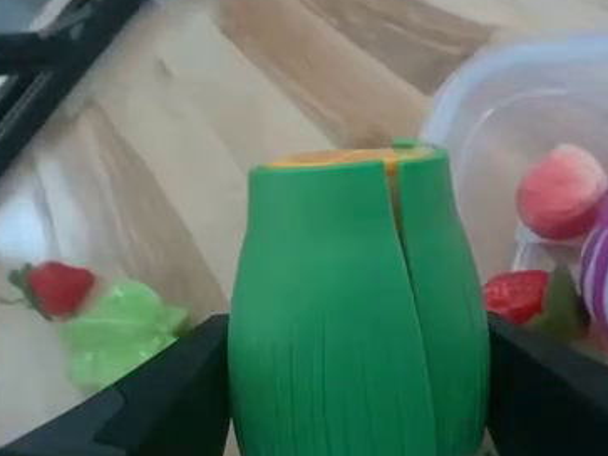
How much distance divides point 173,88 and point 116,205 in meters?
0.086

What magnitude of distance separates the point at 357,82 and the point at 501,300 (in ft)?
0.489

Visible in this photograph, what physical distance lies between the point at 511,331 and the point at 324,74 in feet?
0.706

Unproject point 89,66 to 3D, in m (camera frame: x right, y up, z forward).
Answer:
(-0.175, 0.132, 0.446)

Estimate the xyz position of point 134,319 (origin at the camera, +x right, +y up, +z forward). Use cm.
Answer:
(-7.5, -4.1, 24.1)

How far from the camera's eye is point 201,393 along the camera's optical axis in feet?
0.264

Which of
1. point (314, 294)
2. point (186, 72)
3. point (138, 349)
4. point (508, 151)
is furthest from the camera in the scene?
point (186, 72)

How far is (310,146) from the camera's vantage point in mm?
269

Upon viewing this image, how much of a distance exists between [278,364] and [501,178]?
0.151 meters

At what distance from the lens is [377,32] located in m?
0.274

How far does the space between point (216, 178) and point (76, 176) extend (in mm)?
146

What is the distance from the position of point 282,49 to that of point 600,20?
16.5cm

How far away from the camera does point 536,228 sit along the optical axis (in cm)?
16.9

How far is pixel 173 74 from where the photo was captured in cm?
37.0

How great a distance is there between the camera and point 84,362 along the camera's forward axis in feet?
0.809

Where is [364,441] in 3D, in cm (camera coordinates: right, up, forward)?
(0.8, -2.9, 7.4)

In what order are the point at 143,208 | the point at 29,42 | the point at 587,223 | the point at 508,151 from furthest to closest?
the point at 29,42 > the point at 143,208 > the point at 508,151 > the point at 587,223

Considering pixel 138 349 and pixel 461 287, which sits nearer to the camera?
pixel 461 287

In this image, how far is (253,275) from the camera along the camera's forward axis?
3.35 inches

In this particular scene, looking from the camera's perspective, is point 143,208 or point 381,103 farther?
point 143,208

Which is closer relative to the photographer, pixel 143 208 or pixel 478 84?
pixel 478 84

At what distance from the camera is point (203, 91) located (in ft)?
1.121

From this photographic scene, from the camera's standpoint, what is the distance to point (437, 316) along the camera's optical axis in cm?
7.7
